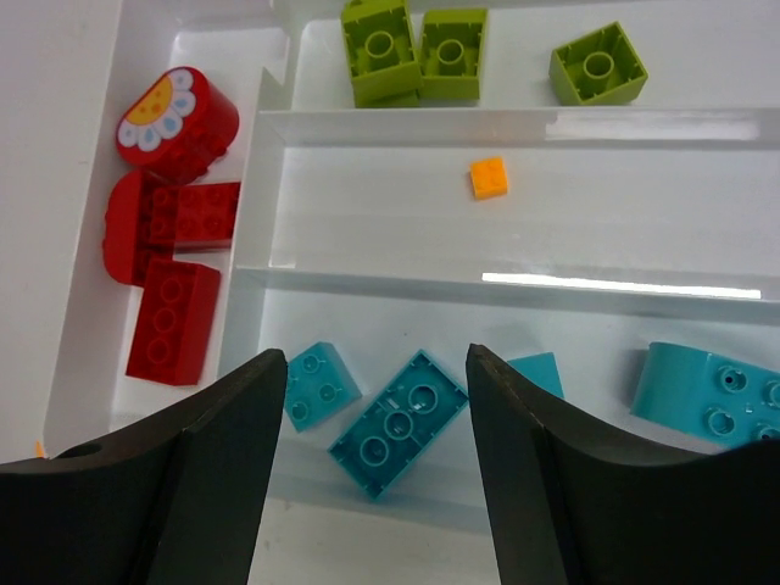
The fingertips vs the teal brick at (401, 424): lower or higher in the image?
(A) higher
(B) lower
A
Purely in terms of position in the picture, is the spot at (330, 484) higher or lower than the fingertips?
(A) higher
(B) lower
B
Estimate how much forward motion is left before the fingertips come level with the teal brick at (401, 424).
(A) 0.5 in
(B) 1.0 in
A
